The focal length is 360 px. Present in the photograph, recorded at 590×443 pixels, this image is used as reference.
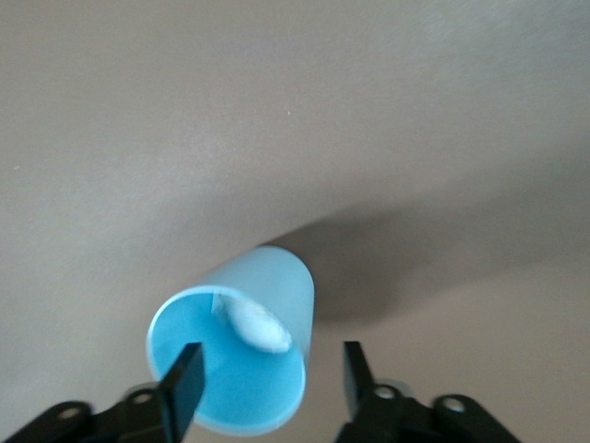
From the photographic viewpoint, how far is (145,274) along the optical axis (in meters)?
0.253

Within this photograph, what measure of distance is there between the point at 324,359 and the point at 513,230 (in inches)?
5.59

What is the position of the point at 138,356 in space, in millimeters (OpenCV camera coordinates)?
(-120, 103, 277)

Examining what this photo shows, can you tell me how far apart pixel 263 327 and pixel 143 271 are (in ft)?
0.326

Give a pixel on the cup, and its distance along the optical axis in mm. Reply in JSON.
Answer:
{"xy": [234, 367], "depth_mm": 195}

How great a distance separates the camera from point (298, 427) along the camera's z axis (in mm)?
265

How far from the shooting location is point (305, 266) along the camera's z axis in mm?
223

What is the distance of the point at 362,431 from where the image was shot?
88 millimetres

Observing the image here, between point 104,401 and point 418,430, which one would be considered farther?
point 104,401

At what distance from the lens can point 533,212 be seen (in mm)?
193

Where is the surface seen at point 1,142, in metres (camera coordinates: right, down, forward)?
(-0.201, -0.054, 0.249)

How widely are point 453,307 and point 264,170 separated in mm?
140

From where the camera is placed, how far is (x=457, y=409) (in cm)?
10.0

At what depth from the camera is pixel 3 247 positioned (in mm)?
274

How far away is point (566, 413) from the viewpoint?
0.222m

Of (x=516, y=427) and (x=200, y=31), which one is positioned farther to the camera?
(x=516, y=427)

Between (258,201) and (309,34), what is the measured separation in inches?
3.78

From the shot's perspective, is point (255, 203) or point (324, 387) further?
point (324, 387)
